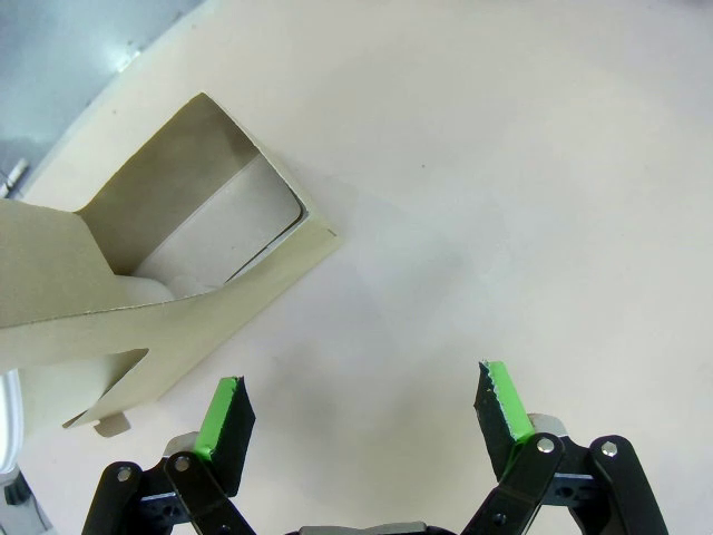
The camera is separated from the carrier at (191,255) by 25.8 cm.
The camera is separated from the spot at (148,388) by 21.4 cm.
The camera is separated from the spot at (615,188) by 22.2 cm.
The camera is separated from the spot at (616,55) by 22.7 cm.
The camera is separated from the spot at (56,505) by 26.5 cm.
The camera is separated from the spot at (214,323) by 19.7 cm.
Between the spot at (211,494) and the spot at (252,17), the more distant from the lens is the spot at (252,17).
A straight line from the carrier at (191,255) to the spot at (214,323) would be 8.2 cm long.
